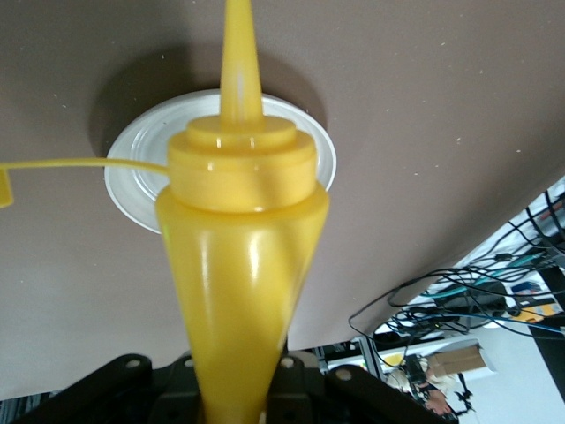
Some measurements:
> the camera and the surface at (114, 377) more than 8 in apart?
No.
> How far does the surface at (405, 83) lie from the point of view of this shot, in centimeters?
27.8 cm.
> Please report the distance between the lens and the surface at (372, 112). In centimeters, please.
29.9 cm.
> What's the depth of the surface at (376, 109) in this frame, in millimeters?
295 mm.
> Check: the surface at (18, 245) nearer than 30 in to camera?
Yes.
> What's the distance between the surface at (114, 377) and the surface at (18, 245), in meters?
0.351 m.
